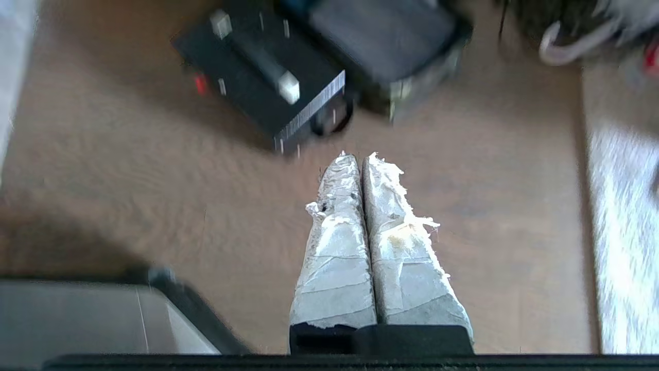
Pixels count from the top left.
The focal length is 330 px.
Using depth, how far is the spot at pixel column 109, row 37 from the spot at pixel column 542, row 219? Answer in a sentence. The vector from the spot at pixel column 109, row 37 to the spot at pixel column 542, row 219 has a length of 1001 mm.
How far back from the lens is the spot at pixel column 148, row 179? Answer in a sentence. The spot at pixel column 148, row 179 lies at roughly 684 mm from the camera.
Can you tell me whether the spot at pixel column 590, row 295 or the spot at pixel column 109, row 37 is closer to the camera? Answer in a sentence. Of the spot at pixel column 590, row 295 and the spot at pixel column 109, row 37, the one in front from the camera's view is the spot at pixel column 590, row 295.
